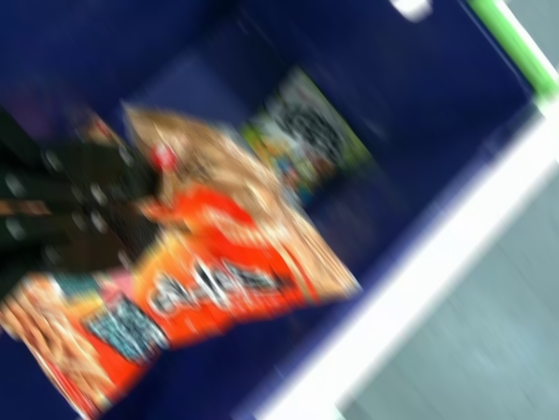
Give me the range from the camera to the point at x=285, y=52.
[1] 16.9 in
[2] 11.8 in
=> 2
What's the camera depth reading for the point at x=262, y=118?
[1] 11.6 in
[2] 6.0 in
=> 1
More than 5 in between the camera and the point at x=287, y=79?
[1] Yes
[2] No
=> 1
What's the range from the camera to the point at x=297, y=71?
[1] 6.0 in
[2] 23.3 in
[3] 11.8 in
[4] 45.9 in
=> 3
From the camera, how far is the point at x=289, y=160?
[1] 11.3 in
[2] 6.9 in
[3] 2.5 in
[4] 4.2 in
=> 1
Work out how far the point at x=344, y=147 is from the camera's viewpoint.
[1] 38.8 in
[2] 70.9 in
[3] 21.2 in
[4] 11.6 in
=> 4
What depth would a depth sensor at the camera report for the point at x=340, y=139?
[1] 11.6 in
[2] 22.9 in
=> 1
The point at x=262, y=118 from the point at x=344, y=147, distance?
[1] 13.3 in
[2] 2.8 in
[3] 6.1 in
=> 2
